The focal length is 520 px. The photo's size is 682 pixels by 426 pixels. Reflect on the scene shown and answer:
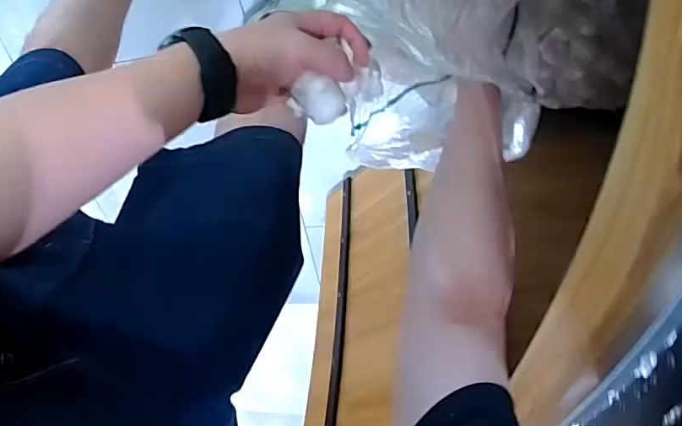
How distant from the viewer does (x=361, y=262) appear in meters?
1.099

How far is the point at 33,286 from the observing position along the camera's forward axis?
1.278 ft

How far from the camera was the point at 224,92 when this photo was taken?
0.344 meters

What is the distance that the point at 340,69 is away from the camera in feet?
1.214

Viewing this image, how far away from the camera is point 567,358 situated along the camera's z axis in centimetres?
35.7

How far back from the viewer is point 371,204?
117.7cm

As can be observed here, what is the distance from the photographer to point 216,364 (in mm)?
468

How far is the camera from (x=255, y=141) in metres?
0.637

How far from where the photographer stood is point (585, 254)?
0.327m
